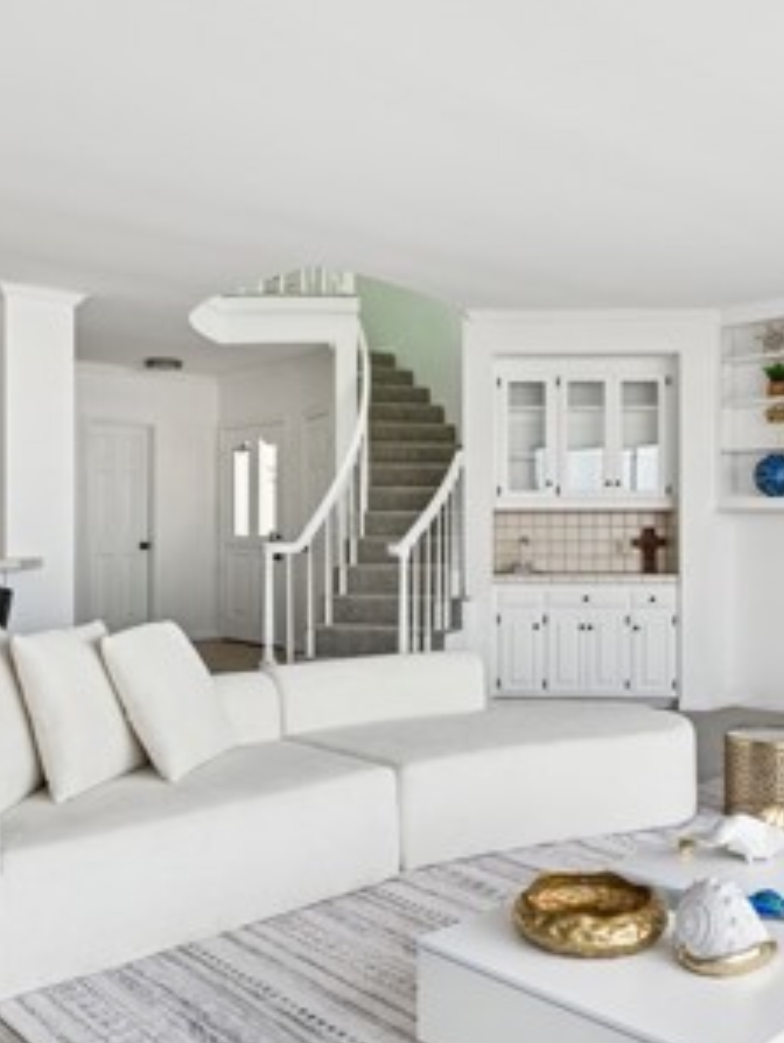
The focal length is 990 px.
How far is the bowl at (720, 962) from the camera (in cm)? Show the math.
Endpoints: (675, 960), (777, 950)
True size ≈ 23.0 cm
Apparent size = √((777 - 675)² + (960 - 950)²) = 102 px
Distance from the camera = focal length × true size / apparent size = 990 × 23.0 / 102 = 223.2 cm
